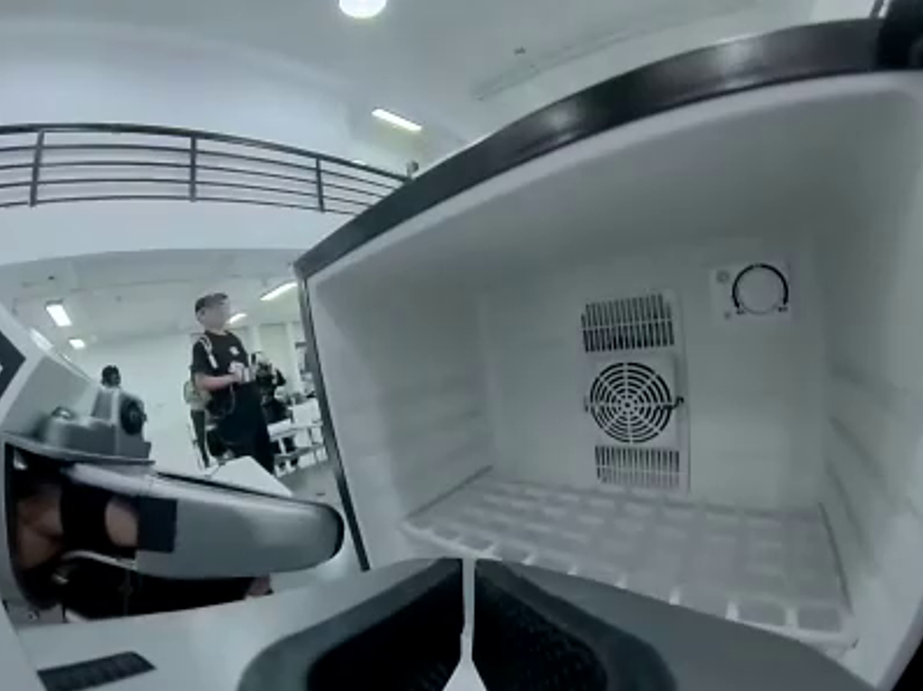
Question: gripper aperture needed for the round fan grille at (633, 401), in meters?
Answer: Close to 0.080 m.

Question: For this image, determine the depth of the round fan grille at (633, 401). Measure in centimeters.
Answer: Estimated at 31.5 cm.

